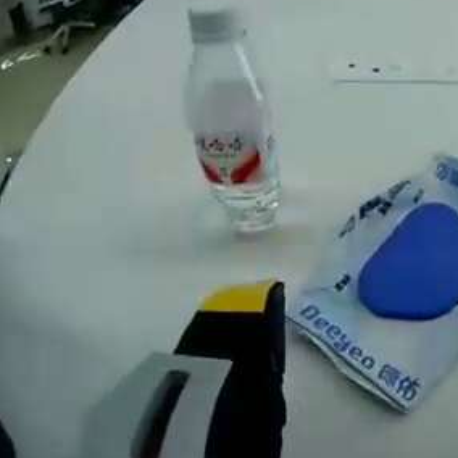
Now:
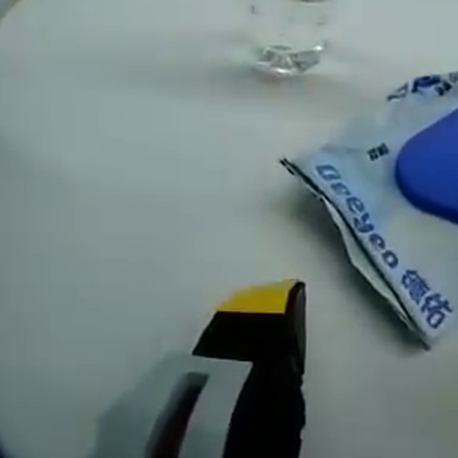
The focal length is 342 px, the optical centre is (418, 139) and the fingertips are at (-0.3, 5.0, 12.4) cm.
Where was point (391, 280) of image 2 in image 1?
[371, 377]
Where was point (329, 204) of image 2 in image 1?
[315, 337]
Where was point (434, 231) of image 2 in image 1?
[398, 332]
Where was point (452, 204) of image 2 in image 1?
[408, 307]
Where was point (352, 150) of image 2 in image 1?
[323, 289]
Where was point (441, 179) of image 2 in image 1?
[397, 291]
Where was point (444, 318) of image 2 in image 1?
[416, 392]
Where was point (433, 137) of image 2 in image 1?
[384, 256]
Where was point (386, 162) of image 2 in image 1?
[350, 287]
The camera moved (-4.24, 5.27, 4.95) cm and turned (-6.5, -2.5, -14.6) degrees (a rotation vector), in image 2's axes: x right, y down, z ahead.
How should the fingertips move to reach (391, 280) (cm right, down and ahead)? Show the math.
Match in image 1: (371, 377)
Lens distortion: too large to triangulate
Depth by eye ≈ 13.1 cm
Right of the camera ≈ -1.1 cm
Down from the camera ≈ 5.8 cm
Offset = (right, down, depth) - fingertips = (-1.1, 5.8, 13.1) - (-0.3, 5.0, 12.4) = (-0.8, 0.8, 0.7) cm
Is that point where the fingertips would close? maybe
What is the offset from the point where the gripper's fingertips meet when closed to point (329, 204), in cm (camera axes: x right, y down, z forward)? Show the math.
Match in image 1: (315, 337)
Lens distortion: too large to triangulate
Depth by eye ≈ 13.5 cm
Right of the camera ≈ -3.6 cm
Down from the camera ≈ 2.7 cm
Offset = (right, down, depth) - fingertips = (-3.6, 2.7, 13.5) - (-0.3, 5.0, 12.4) = (-3.3, -2.3, 1.1) cm
Is that point where the fingertips would close? no
